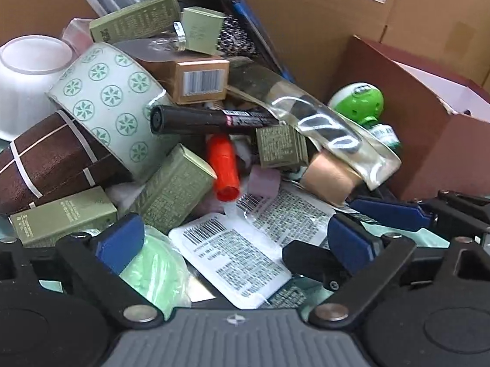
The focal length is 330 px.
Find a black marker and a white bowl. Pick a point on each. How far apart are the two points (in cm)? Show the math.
Black marker: at (208, 119), depth ≈ 17.0 cm
White bowl: at (25, 75), depth ≈ 19.0 cm
Gap across the image ≈ 13.7 cm
Depth gap = 19.0 - 17.0 = 2.0 cm
Distance = √(gap across the image² + depth gap²) = √(13.7² + 2.0²) = 13.8 cm
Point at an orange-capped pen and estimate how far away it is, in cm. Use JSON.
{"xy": [224, 167], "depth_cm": 17.0}
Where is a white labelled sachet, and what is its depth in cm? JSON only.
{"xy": [234, 255], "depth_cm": 15.9}
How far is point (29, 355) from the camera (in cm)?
4.0
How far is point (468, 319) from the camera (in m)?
0.047
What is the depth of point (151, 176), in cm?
17.5
